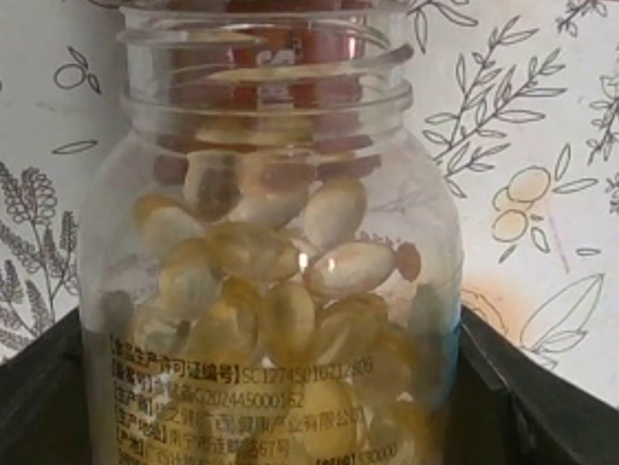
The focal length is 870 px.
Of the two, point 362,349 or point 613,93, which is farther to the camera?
point 613,93

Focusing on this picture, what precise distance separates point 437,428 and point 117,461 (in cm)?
4.2

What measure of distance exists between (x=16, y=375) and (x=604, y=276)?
5.68 inches

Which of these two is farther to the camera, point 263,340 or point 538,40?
point 538,40

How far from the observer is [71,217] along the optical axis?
171 mm

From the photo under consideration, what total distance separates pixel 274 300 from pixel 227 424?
0.052ft

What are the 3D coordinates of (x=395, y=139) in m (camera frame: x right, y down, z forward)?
(0.011, -0.012, 0.111)

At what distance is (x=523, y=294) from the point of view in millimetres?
202

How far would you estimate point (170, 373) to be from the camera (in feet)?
0.341

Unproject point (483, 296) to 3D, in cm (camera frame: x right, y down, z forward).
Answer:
(4.0, 1.5, 20.1)

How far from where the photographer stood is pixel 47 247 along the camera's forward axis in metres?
0.174

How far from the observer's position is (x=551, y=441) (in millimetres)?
85

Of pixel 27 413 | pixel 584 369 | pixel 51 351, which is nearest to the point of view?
pixel 27 413

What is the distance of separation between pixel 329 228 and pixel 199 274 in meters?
0.016

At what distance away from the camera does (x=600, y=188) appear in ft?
0.619

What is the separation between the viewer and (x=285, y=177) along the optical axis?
4.02 inches

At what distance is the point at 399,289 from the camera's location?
0.350 ft

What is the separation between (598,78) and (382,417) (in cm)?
9.8

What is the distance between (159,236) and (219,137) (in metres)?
0.014

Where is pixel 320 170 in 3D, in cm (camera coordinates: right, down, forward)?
(0.1, -0.7, 10.3)

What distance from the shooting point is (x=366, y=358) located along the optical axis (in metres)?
0.105

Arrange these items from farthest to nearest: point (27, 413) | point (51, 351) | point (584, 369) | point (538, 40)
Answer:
1. point (584, 369)
2. point (538, 40)
3. point (51, 351)
4. point (27, 413)

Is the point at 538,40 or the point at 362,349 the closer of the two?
the point at 362,349
